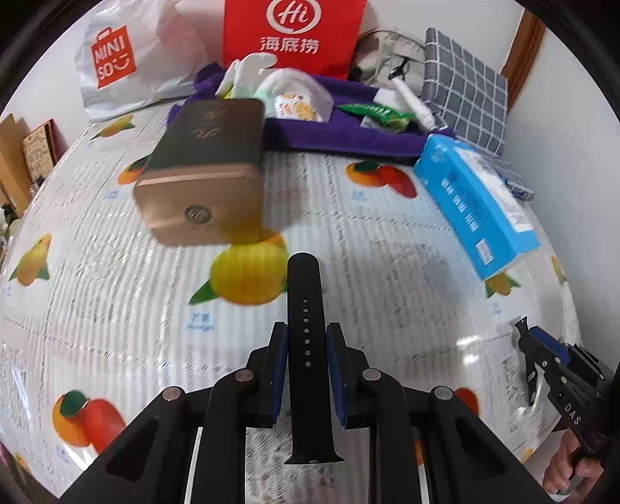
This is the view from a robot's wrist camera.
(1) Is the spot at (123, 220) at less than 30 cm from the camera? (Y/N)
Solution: Y.
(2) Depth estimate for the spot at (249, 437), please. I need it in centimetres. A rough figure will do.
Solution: Roughly 10 cm.
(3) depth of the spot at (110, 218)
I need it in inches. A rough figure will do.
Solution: Roughly 6 in.
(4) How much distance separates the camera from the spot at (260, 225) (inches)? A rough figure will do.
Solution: Roughly 6 in.
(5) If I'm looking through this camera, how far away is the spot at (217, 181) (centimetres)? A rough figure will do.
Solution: Roughly 12 cm.
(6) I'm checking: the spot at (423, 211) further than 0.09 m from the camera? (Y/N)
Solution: Y.
